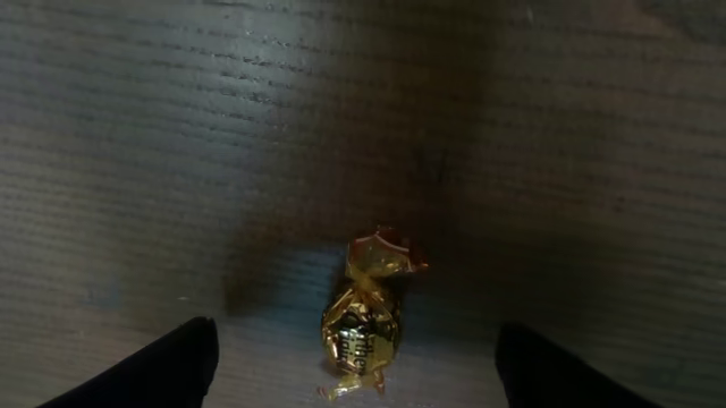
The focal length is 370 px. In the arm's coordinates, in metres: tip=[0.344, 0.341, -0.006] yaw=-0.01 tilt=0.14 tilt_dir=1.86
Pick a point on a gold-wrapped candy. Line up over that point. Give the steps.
Gold-wrapped candy: at (363, 320)
Spot straight below the gripper: (362, 321)
Error right in the picture ≈ 0.000 m
Error up in the picture ≈ 0.006 m
Picture right, in the arm's axes = (cos(yaw), sin(yaw)) = (cos(-0.01), sin(-0.01)) = (1.000, -0.010)
Picture up, in the arm's axes = (-sin(yaw), cos(yaw)) = (0.010, 1.000)
Move = error right * picture right + error up * picture up = 0.000 * (1.000, -0.010) + 0.006 * (0.010, 1.000) = (0.000, 0.006) m
New position = tip + move = (0.344, 0.341) + (0.000, 0.006) = (0.344, 0.347) m
Length of the move = sqrt(0.000^2 + 0.006^2) = 0.006 m
Lined up before the move (within 0.02 m)? 0.006 < 0.02, so yes
